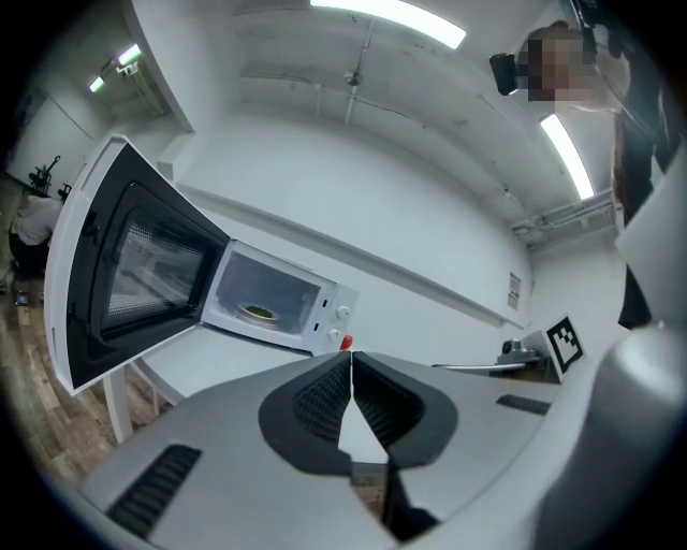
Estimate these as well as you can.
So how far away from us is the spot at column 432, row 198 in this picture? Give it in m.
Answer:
1.74 m
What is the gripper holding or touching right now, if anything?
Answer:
Nothing that can be seen
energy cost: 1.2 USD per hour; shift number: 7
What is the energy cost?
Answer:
The energy cost is 1.2 USD per hour.
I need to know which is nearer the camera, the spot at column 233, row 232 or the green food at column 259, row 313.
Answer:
the green food at column 259, row 313
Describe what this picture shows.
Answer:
A gripper with black fingers points toward a white microwave with its door open and a dish of something green inside, in a white-walled room with people at the edges of the view.
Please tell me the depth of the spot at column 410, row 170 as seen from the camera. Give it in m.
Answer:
1.73 m
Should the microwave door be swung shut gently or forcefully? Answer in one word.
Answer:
Gently
